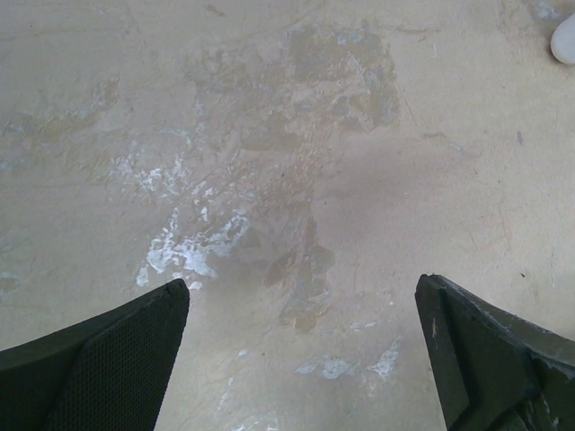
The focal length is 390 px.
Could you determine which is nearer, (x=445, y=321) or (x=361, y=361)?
(x=445, y=321)

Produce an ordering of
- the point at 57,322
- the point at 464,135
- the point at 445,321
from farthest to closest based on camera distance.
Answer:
the point at 464,135
the point at 57,322
the point at 445,321

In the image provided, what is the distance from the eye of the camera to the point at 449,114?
0.894 feet

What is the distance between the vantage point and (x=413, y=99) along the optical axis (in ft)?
0.892

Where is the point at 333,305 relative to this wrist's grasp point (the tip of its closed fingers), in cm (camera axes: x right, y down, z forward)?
(2.3, 3.5, 10.8)

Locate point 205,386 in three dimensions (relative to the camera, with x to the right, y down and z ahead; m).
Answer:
(-0.051, 0.108, 0.248)

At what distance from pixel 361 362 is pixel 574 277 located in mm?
175

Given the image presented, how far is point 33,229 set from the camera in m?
0.252

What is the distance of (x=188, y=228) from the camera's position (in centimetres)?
25.6

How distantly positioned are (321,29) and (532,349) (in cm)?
25.7

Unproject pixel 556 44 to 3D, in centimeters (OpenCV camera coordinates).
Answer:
(20.1, -12.8, 26.7)

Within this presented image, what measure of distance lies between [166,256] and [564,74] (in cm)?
32.6

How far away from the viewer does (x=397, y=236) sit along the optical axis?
10.34 inches

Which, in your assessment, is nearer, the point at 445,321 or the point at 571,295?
the point at 445,321

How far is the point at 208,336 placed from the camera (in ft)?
0.824

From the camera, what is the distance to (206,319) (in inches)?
9.91

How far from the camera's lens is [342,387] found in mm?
252

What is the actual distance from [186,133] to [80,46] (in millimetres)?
87

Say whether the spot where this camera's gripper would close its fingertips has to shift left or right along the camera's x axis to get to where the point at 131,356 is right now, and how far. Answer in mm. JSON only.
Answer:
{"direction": "left", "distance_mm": 49}

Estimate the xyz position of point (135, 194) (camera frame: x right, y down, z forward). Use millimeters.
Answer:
(-96, -13, 256)

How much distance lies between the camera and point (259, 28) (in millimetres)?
270

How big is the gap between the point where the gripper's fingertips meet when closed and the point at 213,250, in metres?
0.121

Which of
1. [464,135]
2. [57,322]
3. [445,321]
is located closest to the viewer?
[445,321]

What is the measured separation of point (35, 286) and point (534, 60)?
382 millimetres

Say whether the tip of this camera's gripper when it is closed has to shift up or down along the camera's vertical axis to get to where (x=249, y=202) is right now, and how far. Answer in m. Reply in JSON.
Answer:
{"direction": "up", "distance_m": 0.034}

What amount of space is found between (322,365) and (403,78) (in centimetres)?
20.9

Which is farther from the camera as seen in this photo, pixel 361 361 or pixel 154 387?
pixel 361 361
